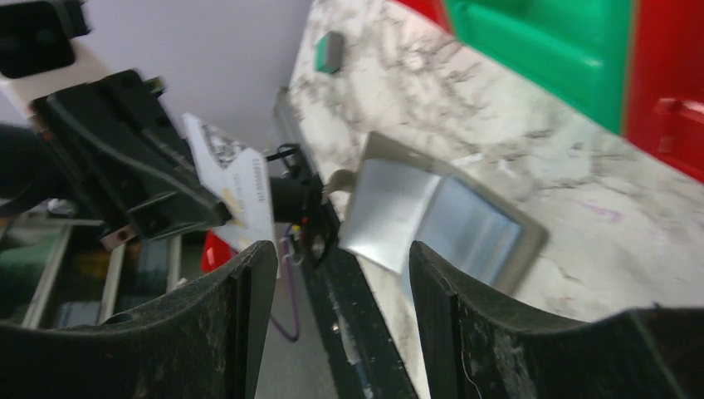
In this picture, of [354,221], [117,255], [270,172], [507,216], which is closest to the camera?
[507,216]

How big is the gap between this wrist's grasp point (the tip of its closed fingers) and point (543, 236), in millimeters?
117

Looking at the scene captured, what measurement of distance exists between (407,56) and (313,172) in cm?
23.0

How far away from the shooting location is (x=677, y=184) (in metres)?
0.144

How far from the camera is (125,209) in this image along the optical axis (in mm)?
220

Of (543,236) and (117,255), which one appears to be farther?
(117,255)

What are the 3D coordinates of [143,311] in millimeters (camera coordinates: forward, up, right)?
(78, -24, -46)

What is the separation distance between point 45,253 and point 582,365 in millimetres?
2889

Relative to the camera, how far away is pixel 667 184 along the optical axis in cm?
14.7

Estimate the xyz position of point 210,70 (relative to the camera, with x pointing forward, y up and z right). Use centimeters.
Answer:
(63.0, 23.1, -25.3)

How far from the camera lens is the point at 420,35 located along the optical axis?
0.307 meters

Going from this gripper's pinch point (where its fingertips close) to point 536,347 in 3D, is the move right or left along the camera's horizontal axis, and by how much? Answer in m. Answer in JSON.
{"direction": "right", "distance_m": 0.028}

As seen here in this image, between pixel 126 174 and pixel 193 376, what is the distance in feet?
0.619

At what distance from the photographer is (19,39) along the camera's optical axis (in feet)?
0.654

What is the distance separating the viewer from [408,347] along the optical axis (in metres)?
0.290

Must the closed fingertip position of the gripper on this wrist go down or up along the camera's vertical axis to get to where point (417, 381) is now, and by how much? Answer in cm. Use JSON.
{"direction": "down", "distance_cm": 12.0}

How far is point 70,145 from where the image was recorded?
0.209 metres

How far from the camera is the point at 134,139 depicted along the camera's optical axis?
20.6cm

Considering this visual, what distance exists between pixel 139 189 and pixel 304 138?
1.132 ft

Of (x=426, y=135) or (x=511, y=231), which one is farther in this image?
(x=426, y=135)

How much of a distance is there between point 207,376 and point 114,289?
247.4 cm

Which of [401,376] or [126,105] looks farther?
[401,376]

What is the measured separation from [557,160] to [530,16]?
88 mm

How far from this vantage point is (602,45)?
116mm

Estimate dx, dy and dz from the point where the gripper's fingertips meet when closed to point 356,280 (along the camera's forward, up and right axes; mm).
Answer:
(226, -63, 8)

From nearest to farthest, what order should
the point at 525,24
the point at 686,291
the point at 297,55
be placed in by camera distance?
the point at 686,291 → the point at 525,24 → the point at 297,55

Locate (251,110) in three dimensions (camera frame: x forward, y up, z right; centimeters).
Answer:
(70.1, 17.8, -19.9)
